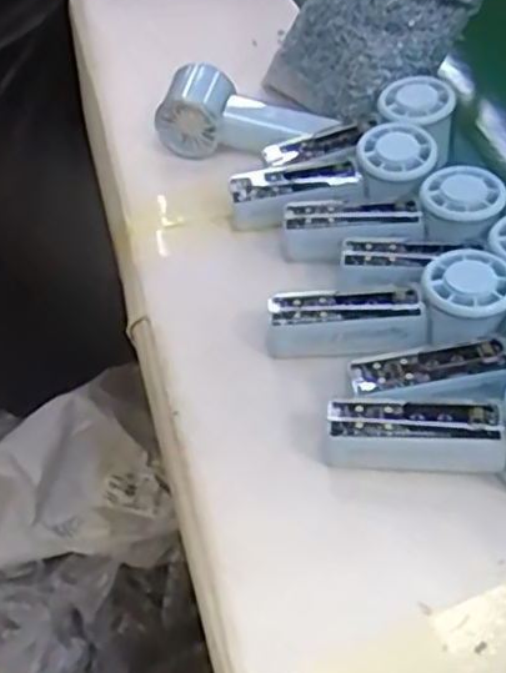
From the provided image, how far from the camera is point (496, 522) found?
44.5cm

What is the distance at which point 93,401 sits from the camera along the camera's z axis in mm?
1235

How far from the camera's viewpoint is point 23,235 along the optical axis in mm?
1012

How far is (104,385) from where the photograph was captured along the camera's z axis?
125.7 cm

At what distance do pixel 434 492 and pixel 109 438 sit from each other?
84.2cm

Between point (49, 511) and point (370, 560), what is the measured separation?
0.851 metres

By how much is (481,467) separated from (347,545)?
0.281ft

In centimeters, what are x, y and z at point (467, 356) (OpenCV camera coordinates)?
(12.4, 1.2, 47.5)

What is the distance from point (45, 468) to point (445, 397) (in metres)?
0.852

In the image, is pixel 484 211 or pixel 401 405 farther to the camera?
pixel 484 211

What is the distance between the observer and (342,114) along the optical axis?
65.5 cm

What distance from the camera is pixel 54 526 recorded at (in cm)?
119.6

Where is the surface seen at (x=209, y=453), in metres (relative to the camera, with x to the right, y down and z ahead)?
(-0.026, 0.069, 0.487)

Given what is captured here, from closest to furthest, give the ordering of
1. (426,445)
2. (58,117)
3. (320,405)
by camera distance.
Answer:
(426,445) → (320,405) → (58,117)

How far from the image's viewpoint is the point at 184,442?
0.487 meters

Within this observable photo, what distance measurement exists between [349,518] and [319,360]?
0.343 ft

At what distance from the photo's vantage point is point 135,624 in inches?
44.70

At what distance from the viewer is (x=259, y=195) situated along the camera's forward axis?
1.943 feet

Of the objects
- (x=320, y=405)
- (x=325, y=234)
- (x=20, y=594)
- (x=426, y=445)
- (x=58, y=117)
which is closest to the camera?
(x=426, y=445)

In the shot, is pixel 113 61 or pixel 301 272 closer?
pixel 301 272

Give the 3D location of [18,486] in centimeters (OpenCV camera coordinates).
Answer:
(-33.5, 21.4, 118.0)

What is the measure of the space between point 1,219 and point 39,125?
0.144m

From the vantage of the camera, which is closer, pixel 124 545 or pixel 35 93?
pixel 35 93
